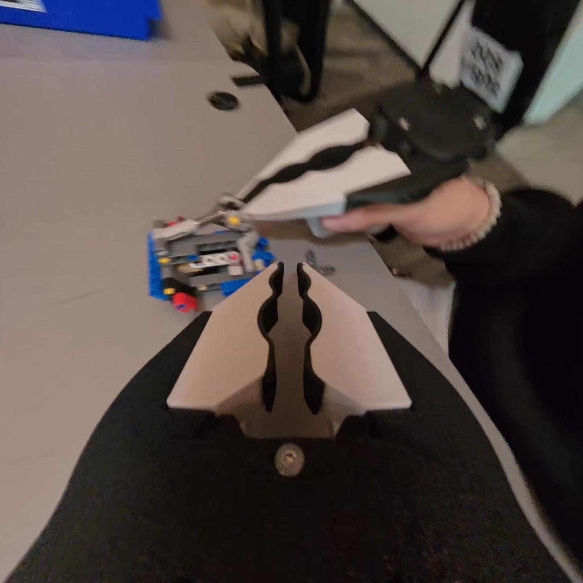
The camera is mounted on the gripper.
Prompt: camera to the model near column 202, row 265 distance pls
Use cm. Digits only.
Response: 15.1

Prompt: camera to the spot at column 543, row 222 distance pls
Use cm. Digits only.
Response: 20.8

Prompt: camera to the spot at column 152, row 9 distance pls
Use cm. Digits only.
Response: 31.0

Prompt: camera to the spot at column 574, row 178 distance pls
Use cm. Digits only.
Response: 190.2

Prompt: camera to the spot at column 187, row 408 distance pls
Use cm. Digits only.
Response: 6.3

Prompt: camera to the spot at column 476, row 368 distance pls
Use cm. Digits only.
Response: 22.0

